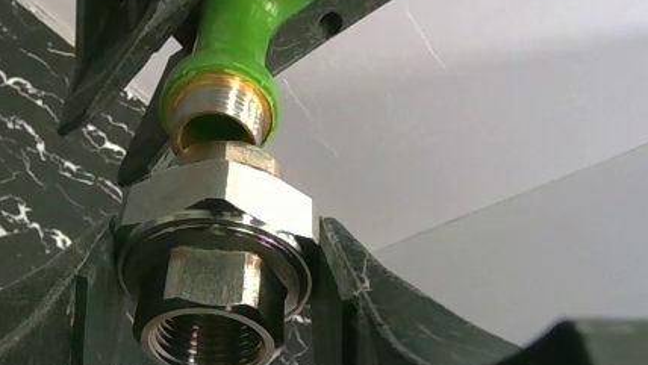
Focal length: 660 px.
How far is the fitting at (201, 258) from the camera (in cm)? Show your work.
Actual span ≈ 3.6 cm
Endpoints: (120, 258), (309, 258)
Apparent span = 309 - 120 = 189 px
Distance from the camera = focal length · actual span / apparent span = 660 · 3.6 / 189 = 12.6 cm
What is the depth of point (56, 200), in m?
0.693
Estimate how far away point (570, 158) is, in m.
0.902
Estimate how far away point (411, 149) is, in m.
0.932
